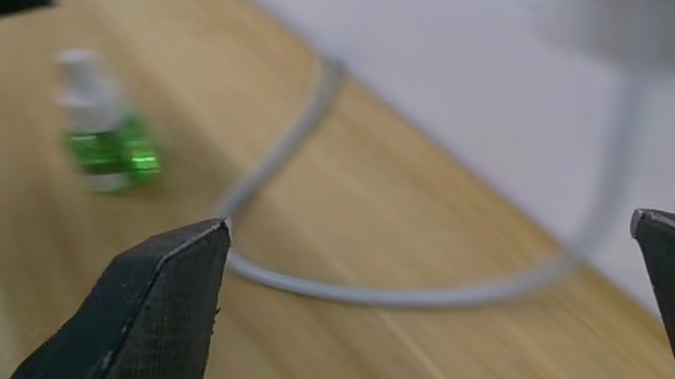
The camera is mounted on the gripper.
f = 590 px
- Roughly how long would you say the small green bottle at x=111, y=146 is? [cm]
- It measures roughly 7.9 cm.
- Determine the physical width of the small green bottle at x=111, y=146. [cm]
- 3.4 cm or so.
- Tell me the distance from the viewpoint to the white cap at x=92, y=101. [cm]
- It's roughly 31.5 cm from the lens.
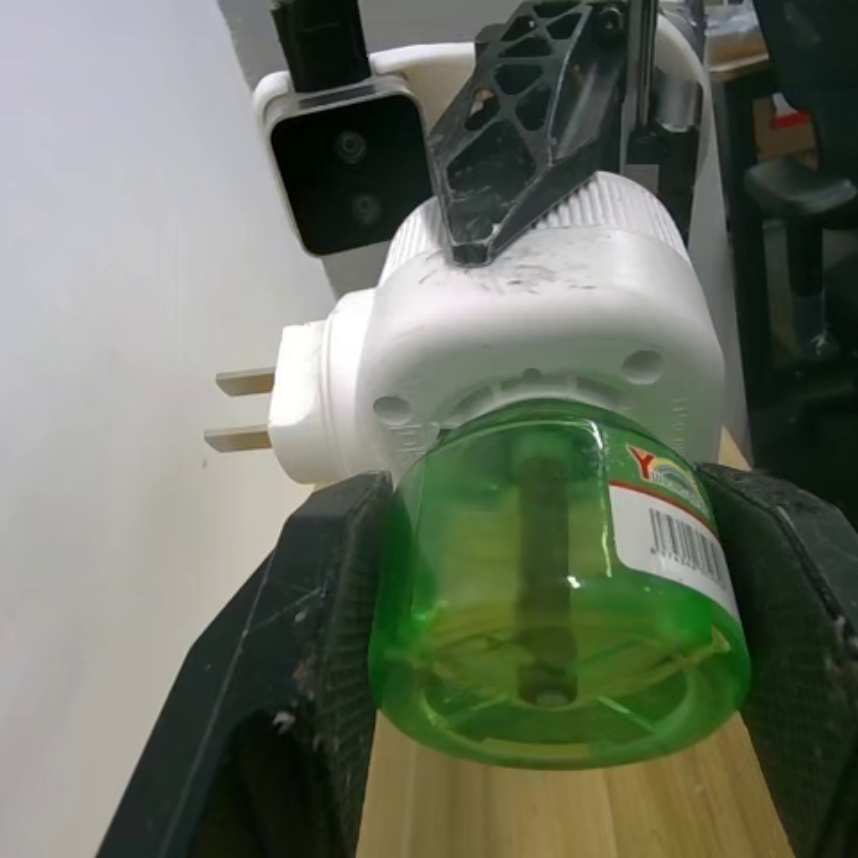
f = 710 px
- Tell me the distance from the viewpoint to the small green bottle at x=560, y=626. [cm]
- It's roughly 6.8 cm from the lens.
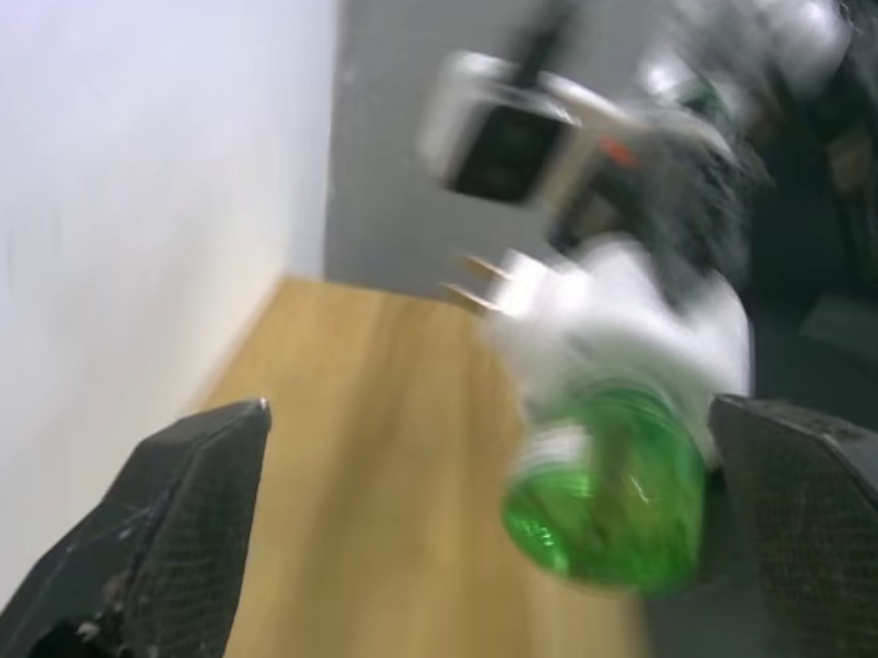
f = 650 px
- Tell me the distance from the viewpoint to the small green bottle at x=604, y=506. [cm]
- It's roughly 13.7 cm from the lens.
